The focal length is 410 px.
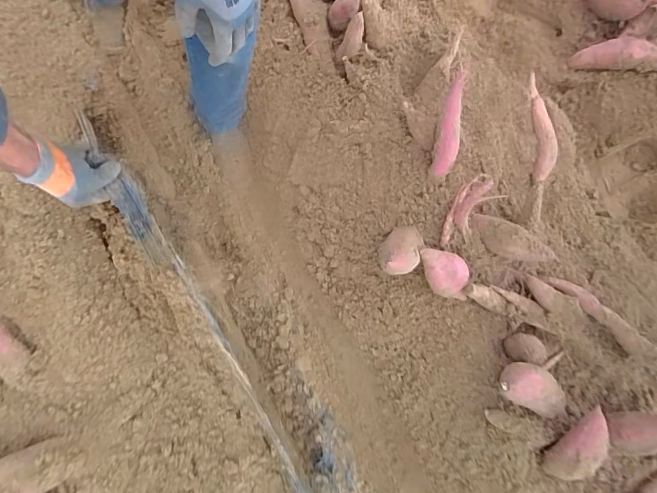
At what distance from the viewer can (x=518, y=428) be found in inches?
33.02

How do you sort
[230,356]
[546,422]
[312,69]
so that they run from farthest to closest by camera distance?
[312,69], [546,422], [230,356]

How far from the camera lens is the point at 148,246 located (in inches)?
26.14

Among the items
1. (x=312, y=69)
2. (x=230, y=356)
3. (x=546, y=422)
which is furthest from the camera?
(x=312, y=69)

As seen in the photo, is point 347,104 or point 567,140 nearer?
point 347,104

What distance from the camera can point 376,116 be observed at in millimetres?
925

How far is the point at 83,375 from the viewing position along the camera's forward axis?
28.83 inches

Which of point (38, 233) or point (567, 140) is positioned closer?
point (38, 233)

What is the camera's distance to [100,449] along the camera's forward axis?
0.700 metres

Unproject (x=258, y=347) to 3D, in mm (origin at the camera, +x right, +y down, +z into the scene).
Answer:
(-161, 228, 928)

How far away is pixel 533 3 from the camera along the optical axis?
1.272 meters

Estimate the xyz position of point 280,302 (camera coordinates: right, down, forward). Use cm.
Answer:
(-11.2, 12.6, 93.2)

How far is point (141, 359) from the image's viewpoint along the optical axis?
0.798 meters

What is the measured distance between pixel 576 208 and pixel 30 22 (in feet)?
4.748

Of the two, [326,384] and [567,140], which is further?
[567,140]

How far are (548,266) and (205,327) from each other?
2.527ft

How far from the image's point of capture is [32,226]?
783 mm

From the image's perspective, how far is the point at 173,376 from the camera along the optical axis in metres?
0.820

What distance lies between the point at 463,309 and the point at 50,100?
42.08 inches

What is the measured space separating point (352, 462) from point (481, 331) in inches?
15.03

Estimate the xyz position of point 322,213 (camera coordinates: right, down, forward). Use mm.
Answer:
(-17, -78, 943)

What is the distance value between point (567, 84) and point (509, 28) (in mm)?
233

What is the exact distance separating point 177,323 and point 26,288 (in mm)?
316
